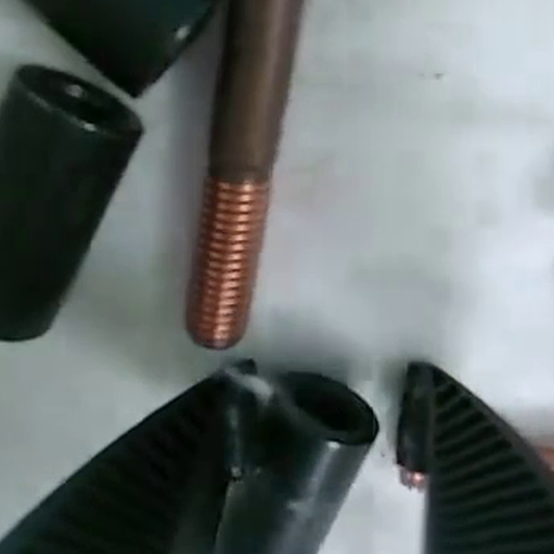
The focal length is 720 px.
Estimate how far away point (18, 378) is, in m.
0.13
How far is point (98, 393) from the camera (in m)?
0.13
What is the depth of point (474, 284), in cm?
12.0
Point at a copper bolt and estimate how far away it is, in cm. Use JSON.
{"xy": [256, 119], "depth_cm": 10.2}
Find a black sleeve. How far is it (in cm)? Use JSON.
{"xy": [293, 489], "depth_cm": 11.8}
